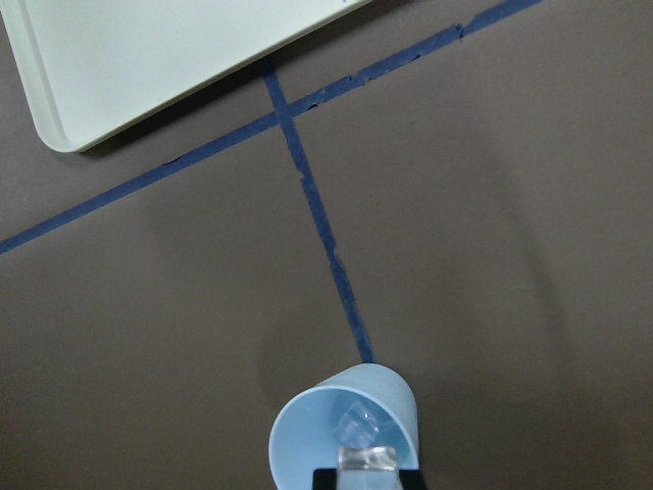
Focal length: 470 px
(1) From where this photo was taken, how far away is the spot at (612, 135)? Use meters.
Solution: 0.270m from the camera.
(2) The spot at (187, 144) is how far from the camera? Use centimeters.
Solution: The camera is 34.9cm from the spot at (187, 144).
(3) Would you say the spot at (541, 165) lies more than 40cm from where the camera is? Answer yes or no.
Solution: No.
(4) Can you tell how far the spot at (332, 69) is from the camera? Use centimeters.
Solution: It's about 31.7cm away.
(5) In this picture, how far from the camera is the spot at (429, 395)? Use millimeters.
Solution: It's about 302mm away.
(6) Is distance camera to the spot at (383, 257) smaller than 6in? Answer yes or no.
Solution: No.
